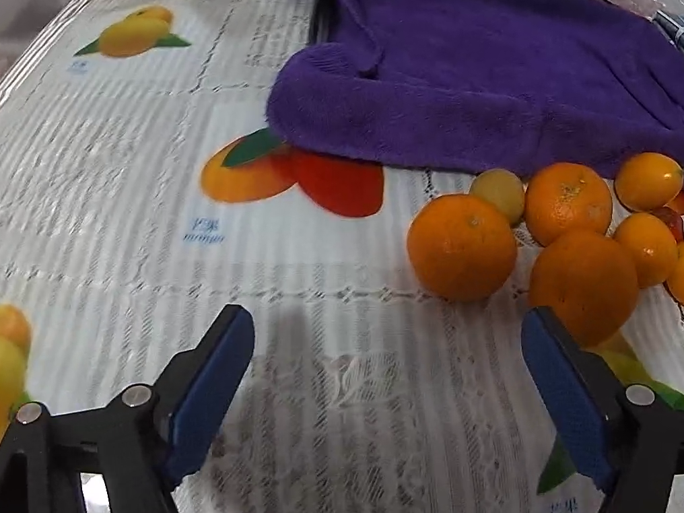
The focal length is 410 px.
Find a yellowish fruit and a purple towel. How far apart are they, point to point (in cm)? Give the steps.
Yellowish fruit: at (497, 185), depth ≈ 17.2 cm
Purple towel: at (441, 63), depth ≈ 25.0 cm
Gap across the image ≈ 8.1 cm
Depth gap = 25.0 − 17.2 = 7.8 cm
Straight-line distance = √(gap across the image² + depth gap²) = √(8.1² + 7.8²) = 11.2 cm
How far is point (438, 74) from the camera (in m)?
0.240
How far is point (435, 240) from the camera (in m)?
0.142
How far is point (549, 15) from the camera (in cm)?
33.8
